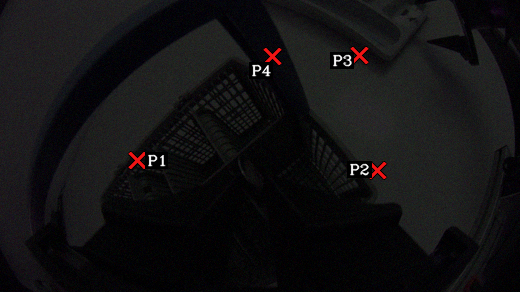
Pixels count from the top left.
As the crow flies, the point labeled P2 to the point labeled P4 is 19.7 centimeters.
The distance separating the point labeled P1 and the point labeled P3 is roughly 33.1 centimeters.
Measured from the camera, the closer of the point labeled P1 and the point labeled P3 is the point labeled P1.
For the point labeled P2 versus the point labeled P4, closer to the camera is the point labeled P4.
